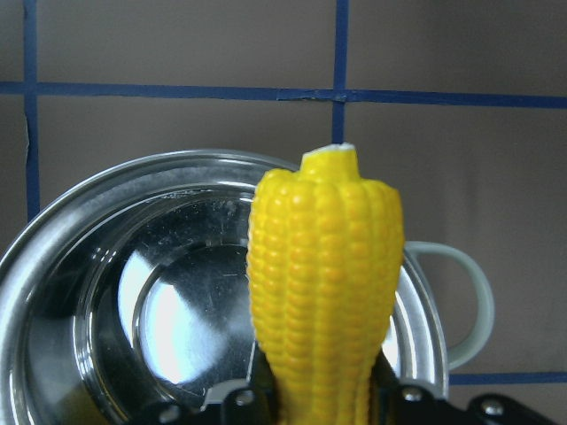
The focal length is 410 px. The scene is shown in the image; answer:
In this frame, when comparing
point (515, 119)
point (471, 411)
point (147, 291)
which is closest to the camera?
point (471, 411)

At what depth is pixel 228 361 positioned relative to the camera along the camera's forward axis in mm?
305

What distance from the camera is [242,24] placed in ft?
1.04

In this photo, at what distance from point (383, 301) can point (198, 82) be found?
26.0cm

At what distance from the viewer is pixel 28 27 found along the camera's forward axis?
0.30 metres

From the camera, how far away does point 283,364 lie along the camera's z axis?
11.4cm

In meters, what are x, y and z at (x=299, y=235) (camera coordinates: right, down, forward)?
(0.003, 0.007, 0.104)

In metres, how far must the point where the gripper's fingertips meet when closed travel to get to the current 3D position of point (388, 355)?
0.09

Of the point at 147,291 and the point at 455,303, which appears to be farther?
the point at 455,303

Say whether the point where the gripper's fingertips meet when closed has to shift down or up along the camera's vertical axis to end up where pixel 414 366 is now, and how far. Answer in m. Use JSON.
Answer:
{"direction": "down", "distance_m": 0.024}

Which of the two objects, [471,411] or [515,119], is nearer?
[471,411]

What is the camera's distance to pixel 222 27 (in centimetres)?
31.6

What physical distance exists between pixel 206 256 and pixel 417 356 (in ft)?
0.52

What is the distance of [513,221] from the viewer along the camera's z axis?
34.6 cm

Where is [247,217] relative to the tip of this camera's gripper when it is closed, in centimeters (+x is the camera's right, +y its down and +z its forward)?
(-4.0, -5.5, 12.8)

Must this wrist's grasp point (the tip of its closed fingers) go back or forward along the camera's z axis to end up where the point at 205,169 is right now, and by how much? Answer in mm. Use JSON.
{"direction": "forward", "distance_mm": 58}

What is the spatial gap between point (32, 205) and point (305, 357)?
0.29 meters

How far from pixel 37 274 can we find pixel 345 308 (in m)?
0.17

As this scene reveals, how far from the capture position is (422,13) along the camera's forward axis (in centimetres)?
32.6

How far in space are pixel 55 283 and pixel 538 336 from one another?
1.229 feet

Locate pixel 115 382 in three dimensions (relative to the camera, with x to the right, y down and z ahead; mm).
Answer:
(-110, 110, 259)

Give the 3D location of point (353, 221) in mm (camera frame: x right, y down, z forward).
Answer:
(17, 3, 105)

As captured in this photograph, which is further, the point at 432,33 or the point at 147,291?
the point at 432,33

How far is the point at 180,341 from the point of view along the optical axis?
30.0 centimetres

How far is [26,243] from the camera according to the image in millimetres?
204

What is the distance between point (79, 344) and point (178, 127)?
0.17 m

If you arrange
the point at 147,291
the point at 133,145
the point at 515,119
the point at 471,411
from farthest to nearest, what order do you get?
the point at 515,119, the point at 133,145, the point at 147,291, the point at 471,411
